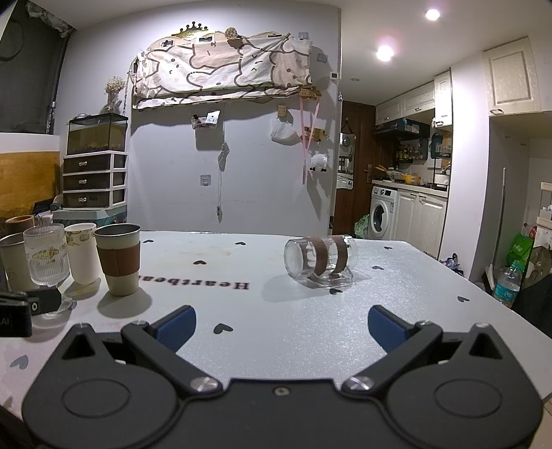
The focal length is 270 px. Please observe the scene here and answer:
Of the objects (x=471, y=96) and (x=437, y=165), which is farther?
(x=437, y=165)

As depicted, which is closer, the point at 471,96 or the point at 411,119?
the point at 471,96

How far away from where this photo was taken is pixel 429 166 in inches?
108.25

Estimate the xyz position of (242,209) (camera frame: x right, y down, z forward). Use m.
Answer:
(-0.178, -0.081, 1.403)

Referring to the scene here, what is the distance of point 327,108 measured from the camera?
1.299 meters

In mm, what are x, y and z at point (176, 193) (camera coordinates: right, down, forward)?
(-539, -173, 1372)

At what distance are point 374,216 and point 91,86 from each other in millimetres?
3245

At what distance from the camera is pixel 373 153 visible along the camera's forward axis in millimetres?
3502

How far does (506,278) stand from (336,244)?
1526 millimetres

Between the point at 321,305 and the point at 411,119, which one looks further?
the point at 411,119

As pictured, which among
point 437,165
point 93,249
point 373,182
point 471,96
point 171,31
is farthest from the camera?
point 373,182

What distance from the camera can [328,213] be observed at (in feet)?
4.668

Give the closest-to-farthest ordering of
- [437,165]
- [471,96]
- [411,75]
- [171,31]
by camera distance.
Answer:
[171,31], [471,96], [411,75], [437,165]

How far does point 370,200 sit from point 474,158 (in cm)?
210.9

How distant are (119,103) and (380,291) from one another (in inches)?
61.77

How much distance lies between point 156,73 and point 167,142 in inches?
16.18

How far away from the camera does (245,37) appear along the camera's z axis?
1191mm

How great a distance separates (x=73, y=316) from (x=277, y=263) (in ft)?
1.369

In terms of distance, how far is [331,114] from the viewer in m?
1.308

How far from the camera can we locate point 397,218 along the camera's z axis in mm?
2689

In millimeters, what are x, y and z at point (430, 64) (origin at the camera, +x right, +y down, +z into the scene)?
(1290, -1393, 1686)

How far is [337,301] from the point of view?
408 millimetres

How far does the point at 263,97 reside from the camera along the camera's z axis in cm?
126.2
